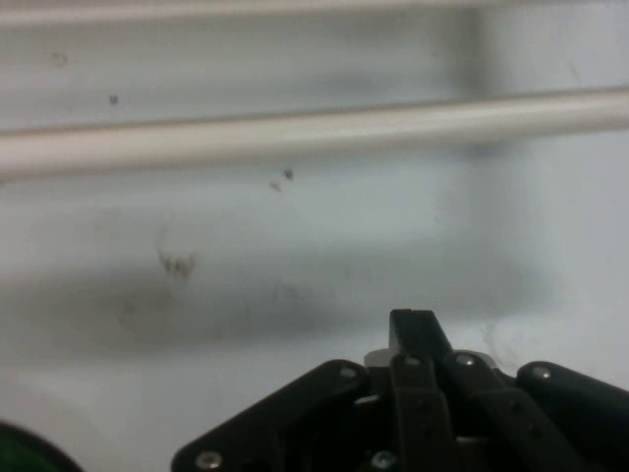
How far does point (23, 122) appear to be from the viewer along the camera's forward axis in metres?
0.326

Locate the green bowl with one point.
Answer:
(18, 458)

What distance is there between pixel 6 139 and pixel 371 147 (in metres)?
0.120

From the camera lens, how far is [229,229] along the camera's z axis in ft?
1.022

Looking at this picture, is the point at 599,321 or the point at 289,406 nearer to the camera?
the point at 289,406

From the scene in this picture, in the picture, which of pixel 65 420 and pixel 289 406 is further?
pixel 65 420

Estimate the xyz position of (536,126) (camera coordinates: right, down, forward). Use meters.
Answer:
(0.079, -0.039, 0.213)

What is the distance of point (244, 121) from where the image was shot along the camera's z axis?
0.204m

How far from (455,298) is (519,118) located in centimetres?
11.8

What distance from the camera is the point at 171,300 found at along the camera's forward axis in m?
0.293

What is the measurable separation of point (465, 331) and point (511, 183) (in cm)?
9.5

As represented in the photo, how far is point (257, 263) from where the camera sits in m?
0.304

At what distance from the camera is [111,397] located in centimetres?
27.1

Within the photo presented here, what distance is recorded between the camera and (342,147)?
0.207 m

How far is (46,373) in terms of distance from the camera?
0.898 feet

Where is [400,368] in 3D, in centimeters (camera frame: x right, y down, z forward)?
(1.9, 3.0, 13.3)

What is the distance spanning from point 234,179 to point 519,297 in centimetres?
16.2
